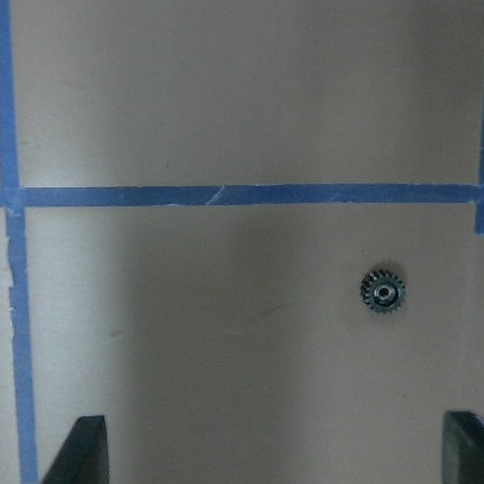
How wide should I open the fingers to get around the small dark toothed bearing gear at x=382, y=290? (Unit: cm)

Approximately 2.3 cm.

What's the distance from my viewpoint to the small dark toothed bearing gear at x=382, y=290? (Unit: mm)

Approximately 291 mm.

